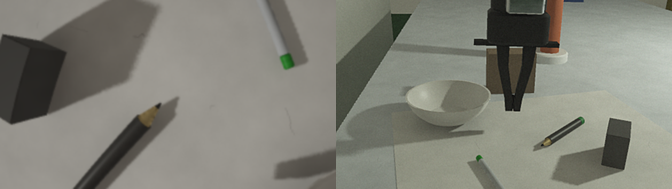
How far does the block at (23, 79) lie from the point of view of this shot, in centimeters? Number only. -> 16.0
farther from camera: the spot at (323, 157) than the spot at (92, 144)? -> nope
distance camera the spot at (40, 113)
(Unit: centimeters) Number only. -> 19.5
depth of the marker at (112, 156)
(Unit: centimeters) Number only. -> 18.6
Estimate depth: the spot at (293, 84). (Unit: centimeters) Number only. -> 17.5
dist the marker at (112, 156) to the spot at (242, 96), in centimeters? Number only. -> 9.7
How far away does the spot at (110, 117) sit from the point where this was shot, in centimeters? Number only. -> 19.7
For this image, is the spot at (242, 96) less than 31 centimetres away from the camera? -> yep
